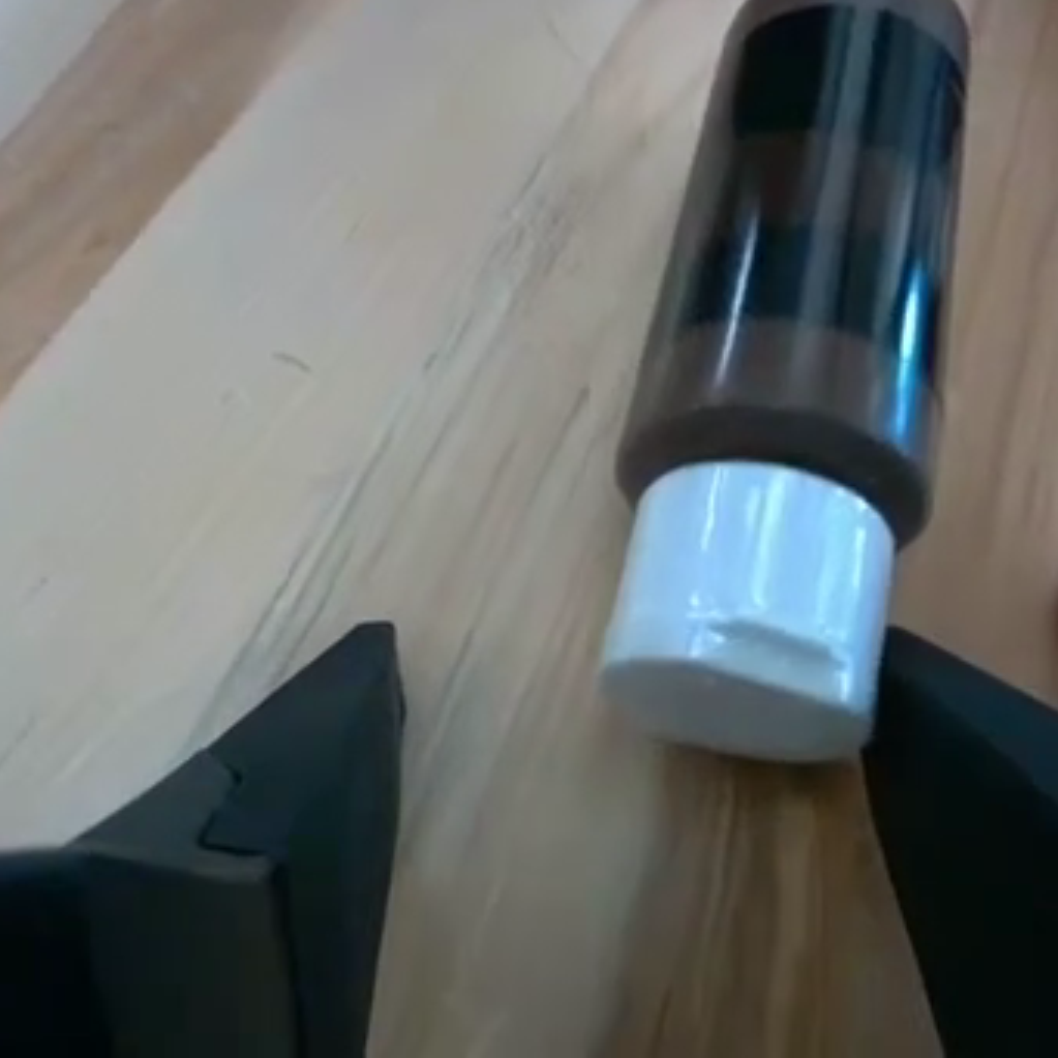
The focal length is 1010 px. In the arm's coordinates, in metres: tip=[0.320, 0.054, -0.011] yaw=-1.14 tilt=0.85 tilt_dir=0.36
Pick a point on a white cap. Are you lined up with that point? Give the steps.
White cap: at (749, 600)
Where the gripper would land if lowered vertically: (636, 684)
Error right in the picture ~ 0.006 m
Error up in the picture ~ -0.001 m
Picture right, in the arm's axes = (cos(yaw), sin(yaw)) = (cos(-1.14), sin(-1.14)) = (0.418, -0.909)
Picture up, in the arm's axes = (-sin(yaw), cos(yaw)) = (0.909, 0.418)
Move = error right * picture right + error up * picture up = 0.006 * (0.418, -0.909) + (-0.001) * (0.909, 0.418) = (0.002, -0.006) m
Target = tip + move = (0.320, 0.054) + (0.002, -0.006) = (0.322, 0.048) m
Length of the move = sqrt(0.002**2 + (-0.006)**2) = 0.006 m
Lined up (within 0.02 m)? 0.006 < 0.02, so yes
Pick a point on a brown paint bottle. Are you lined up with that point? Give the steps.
Brown paint bottle: at (792, 237)
Where the gripper would land if lowered vertically: (636, 684)
Error right in the picture ~ 0.013 m
Error up in the picture ~ 0.038 m
Picture right, in the arm's axes = (cos(yaw), sin(yaw)) = (cos(-1.14), sin(-1.14)) = (0.418, -0.909)
Picture up, in the arm's axes = (-sin(yaw), cos(yaw)) = (0.909, 0.418)
Move = error right * picture right + error up * picture up = 0.013 * (0.418, -0.909) + 0.038 * (0.909, 0.418) = (0.040, 0.004) m
Target = tip + move = (0.320, 0.054) + (0.040, 0.004) = (0.360, 0.058) m
Length of the move = sqrt(0.040**2 + 0.004**2) = 0.040 m
Lined up (within 0.02 m)? 0.040 >= 0.02, so no
